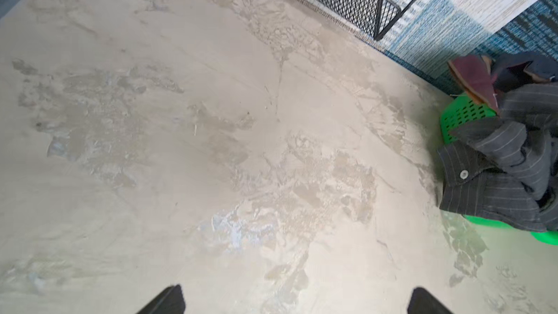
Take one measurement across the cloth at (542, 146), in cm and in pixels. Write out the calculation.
True size ~ 18.8 cm
Edges: (542, 83), (542, 231)
Size in pixels = 231 - 83 = 148 px
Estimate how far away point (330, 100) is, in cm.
34.7
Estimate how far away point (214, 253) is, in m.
0.227
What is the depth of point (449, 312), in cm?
7.5
